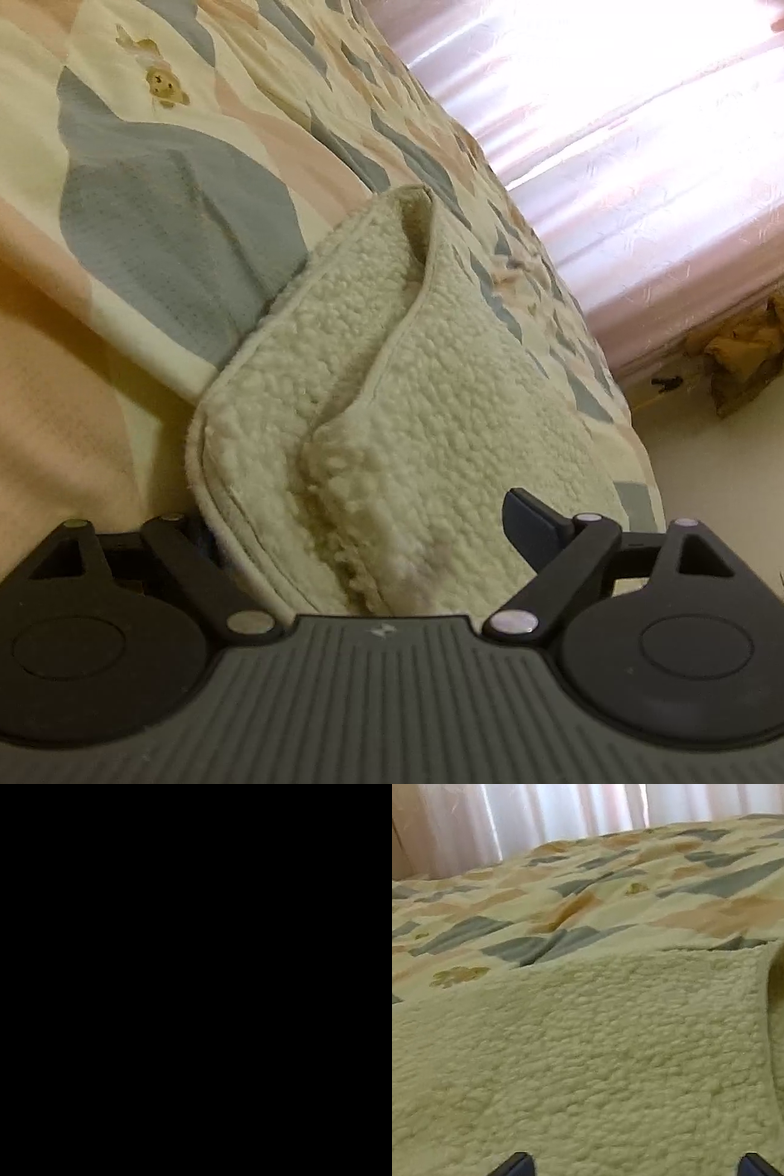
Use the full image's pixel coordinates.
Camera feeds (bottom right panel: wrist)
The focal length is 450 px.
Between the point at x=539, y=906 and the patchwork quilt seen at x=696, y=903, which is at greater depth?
the point at x=539, y=906
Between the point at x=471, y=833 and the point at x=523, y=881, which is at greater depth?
the point at x=471, y=833
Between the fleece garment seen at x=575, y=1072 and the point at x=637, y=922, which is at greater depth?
the point at x=637, y=922
